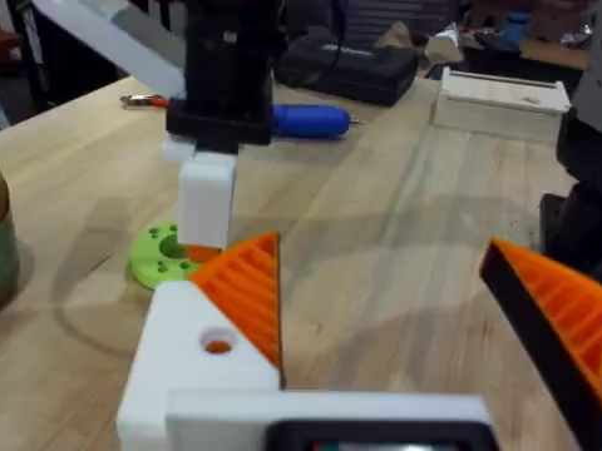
Q1. For this image, is the point at (300, 217) less than 100 cm away from the camera? Write 1 for yes and 0 for no.
A1. 1

Q2. For this image, is the point at (423, 26) less than 80 cm away from the camera? Write 1 for yes and 0 for no.
A2. 0

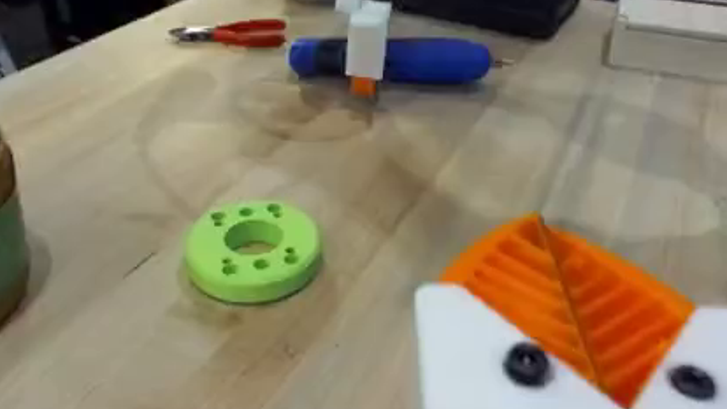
Q3. For this image, is the point at (164, 325) less than 76 cm away from the camera? Write 1 for yes and 0 for no.
A3. 1

Q4. For this image, is the point at (208, 208) less than 32 cm away from the camera? Write 1 for yes and 0 for no.
A4. 0

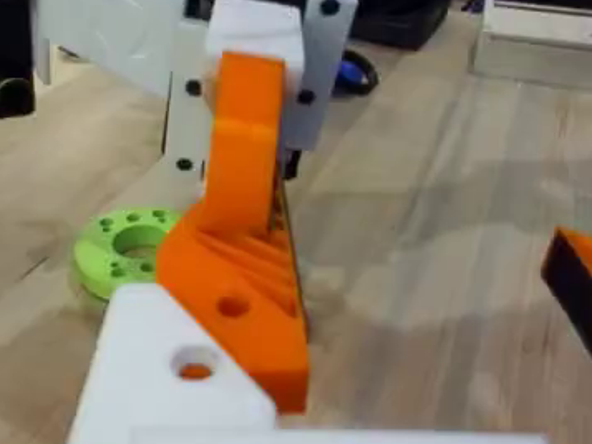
Q5. For this image, is the point at (410, 300) less than 30 cm away from the camera? Write 1 for yes and 0 for no.
A5. 0

Q6. For this image, is the point at (198, 405) less than 6 cm away from the camera? Write 1 for yes and 0 for no.
A6. 0

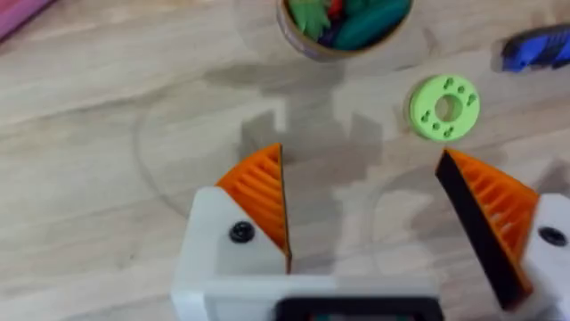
Q7. For this image, is the point at (492, 37) less than 33 cm away from the camera? Write 1 for yes and 0 for no.
A7. 0

Q8. For this image, is the point at (553, 70) less than 80 cm away from the camera? Write 1 for yes and 0 for no.
A8. 1

